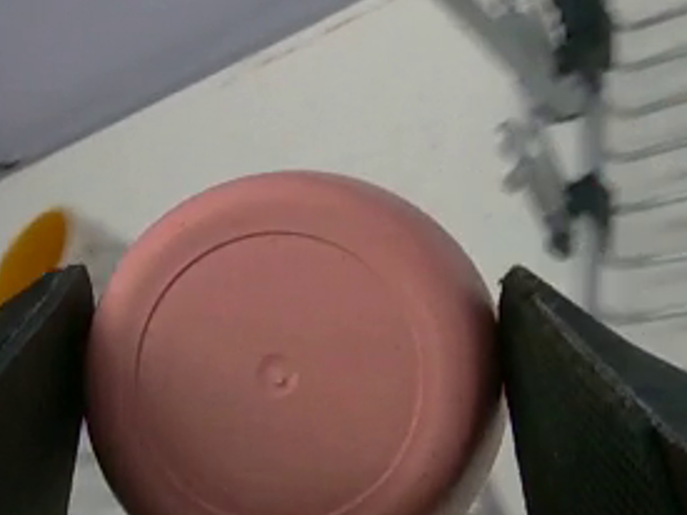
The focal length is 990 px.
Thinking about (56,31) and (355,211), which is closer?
(355,211)

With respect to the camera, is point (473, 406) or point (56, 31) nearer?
point (473, 406)

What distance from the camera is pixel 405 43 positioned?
2.029ft

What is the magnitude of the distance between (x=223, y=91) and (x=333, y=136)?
0.17m

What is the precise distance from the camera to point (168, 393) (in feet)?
0.43

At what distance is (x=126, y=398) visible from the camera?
13.1 cm

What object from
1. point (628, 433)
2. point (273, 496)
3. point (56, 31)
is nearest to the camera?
point (628, 433)

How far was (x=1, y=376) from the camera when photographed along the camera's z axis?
0.348 ft

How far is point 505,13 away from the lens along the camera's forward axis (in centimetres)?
34.7

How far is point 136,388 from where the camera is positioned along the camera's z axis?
0.429 ft

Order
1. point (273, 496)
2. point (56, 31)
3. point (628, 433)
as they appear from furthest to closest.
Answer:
point (56, 31), point (273, 496), point (628, 433)

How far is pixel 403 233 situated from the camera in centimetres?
13.0

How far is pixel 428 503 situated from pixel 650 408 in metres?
0.04

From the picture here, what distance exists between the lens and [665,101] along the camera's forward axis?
0.45m

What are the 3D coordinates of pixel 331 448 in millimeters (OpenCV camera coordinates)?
(-2, 24, 128)

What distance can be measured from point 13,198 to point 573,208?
70.1 cm

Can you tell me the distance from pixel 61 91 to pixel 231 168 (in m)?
0.29

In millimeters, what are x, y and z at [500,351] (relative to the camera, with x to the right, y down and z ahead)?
(22, 13, 143)

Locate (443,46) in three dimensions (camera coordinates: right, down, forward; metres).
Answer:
(0.060, -0.128, 0.589)

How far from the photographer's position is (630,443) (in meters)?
0.09

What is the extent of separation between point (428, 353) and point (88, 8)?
726 mm

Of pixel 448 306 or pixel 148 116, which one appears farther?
pixel 148 116
